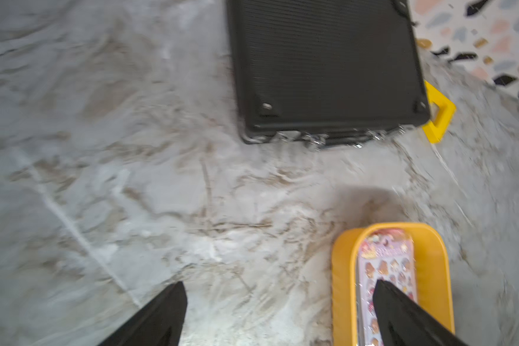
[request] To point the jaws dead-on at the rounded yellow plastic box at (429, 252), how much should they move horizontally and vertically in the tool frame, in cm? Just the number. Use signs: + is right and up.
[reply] 22.7, -13.9
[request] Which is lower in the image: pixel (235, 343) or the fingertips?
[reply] pixel (235, 343)
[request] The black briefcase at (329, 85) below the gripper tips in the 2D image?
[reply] no
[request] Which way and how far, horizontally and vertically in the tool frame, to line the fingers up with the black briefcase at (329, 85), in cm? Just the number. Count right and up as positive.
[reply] 6.3, 7.5
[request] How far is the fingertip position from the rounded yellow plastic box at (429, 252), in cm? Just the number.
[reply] 31.1
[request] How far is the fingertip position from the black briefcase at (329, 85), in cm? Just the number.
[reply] 23.5
